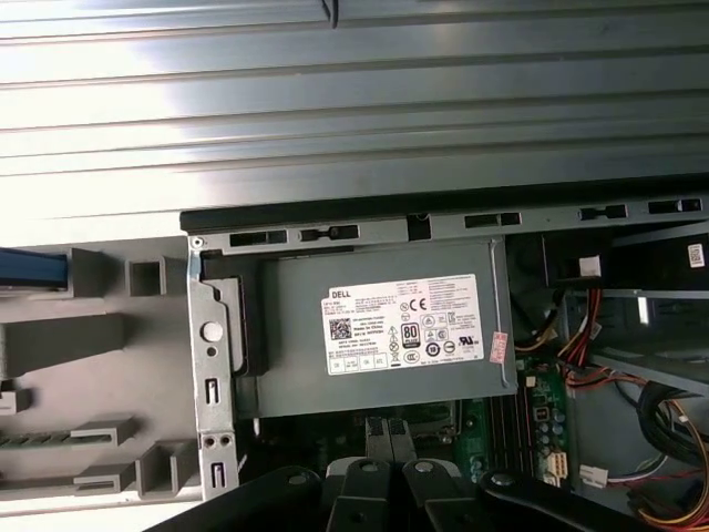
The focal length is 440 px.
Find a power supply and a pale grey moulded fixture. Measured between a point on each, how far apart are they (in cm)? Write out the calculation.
Power supply: at (377, 331), depth ≈ 21.7 cm
Pale grey moulded fixture: at (100, 331), depth ≈ 32.8 cm
Difference in the image plane ≈ 20.4 cm
Depth difference = 32.8 − 21.7 = 11.1 cm
Straight-line distance = √(difference in the image plane² + depth difference²) = √(20.4² + 11.1²) = 23.2 cm
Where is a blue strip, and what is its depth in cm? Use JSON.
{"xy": [22, 268], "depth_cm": 28.3}
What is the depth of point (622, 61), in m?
0.388
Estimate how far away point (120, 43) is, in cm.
37.7
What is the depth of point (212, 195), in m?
0.375
